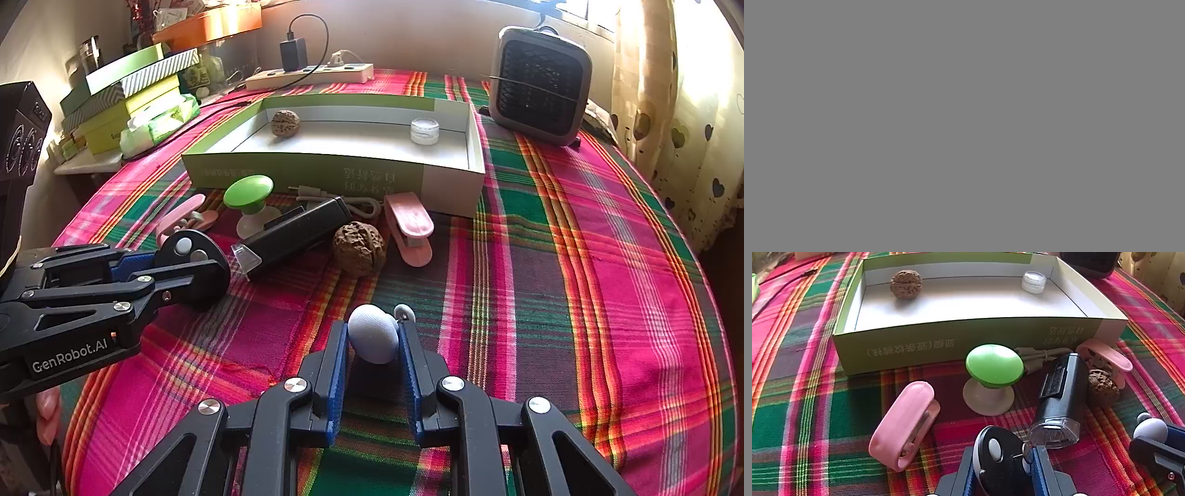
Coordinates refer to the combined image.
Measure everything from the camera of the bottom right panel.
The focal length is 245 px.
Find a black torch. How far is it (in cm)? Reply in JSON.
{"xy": [1059, 406], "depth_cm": 13.1}
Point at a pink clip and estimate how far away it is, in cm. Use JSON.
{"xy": [904, 423], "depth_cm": 11.2}
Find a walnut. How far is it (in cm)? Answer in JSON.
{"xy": [905, 283], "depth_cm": 20.1}
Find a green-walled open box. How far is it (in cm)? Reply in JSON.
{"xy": [963, 343], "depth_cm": 16.3}
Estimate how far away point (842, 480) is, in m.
0.105
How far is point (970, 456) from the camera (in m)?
0.106
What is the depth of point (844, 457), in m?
0.113
